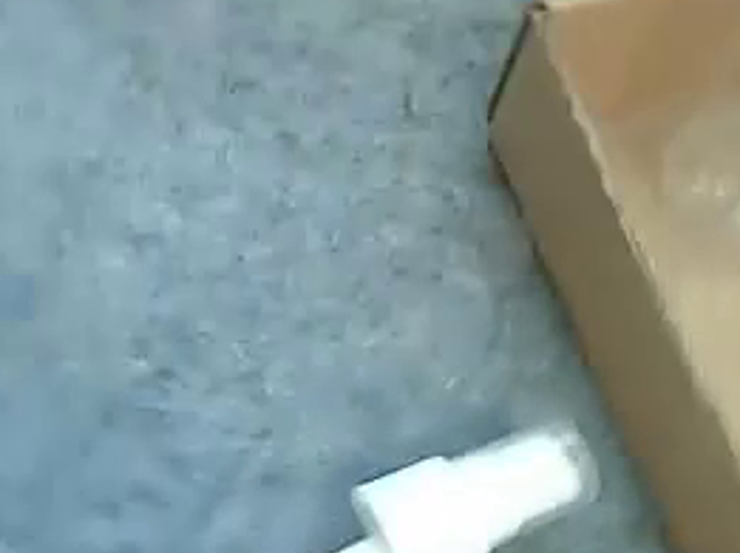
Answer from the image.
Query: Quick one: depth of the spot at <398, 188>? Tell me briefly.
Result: 29.3 cm or so.
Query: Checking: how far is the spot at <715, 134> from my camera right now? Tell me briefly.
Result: About 31.1 cm.
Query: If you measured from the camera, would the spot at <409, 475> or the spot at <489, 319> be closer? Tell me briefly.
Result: Pretty sure it's the spot at <409, 475>.
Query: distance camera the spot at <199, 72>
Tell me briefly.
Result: I'd say 30.2 cm.
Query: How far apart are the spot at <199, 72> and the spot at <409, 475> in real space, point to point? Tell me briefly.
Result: Straight line: 11.4 cm.
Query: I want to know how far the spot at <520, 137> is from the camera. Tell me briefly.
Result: Approximately 28.3 cm.
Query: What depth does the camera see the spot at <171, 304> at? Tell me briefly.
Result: I'd say 26.9 cm.
